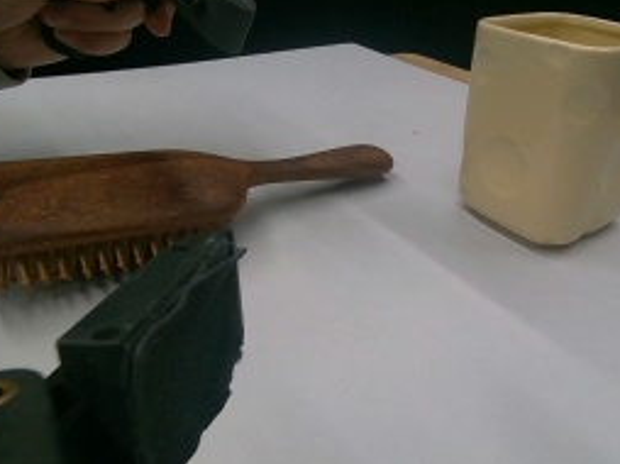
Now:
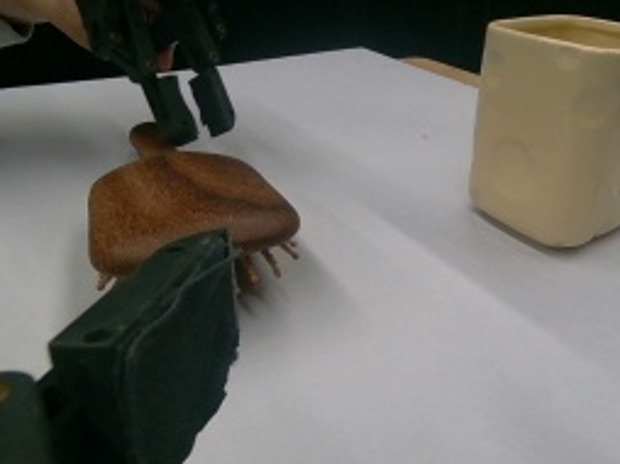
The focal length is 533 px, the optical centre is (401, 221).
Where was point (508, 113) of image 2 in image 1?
[499, 111]
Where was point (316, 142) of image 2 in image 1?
[305, 139]
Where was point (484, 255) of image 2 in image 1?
[474, 252]
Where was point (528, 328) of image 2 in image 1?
[517, 326]
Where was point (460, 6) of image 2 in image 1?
[451, 1]
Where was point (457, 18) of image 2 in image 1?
[448, 14]
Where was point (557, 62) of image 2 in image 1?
[547, 60]
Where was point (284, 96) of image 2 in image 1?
[274, 92]
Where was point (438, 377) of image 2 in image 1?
[427, 375]
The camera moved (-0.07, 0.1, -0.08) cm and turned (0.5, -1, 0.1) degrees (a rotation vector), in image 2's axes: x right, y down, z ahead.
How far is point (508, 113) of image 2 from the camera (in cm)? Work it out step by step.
Match in image 1: (499, 111)
Lens distortion: small
With the camera's turn undone = (499, 111) rotated by (-0.5, 1, -0.1) degrees = (508, 115)
Parallax in y = 115 - 113 = 2 px, too small to triangulate
Depth by eye: about 27.6 cm
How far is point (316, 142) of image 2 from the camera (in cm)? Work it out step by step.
Match in image 1: (305, 139)
Lens distortion: small
With the camera's turn undone = (305, 139) rotated by (-0.5, 1, -0.1) degrees = (315, 144)
Parallax in y = 144 - 142 = 2 px, too small to triangulate
Depth by eye: about 41.7 cm
